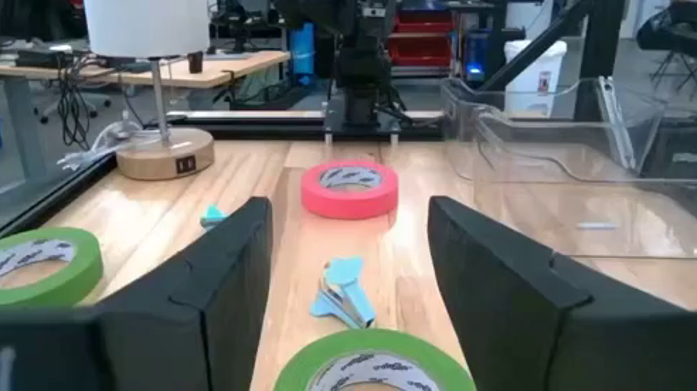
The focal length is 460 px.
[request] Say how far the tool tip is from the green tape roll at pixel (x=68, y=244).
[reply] The fingertips are 41.2 cm from the green tape roll at pixel (x=68, y=244).
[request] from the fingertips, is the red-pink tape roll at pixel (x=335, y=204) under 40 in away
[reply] Yep
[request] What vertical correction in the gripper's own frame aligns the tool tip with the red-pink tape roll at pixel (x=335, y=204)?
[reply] For the arm to point straight at the red-pink tape roll at pixel (x=335, y=204), its up/down shift in gripper coordinates is 18.6 cm down.
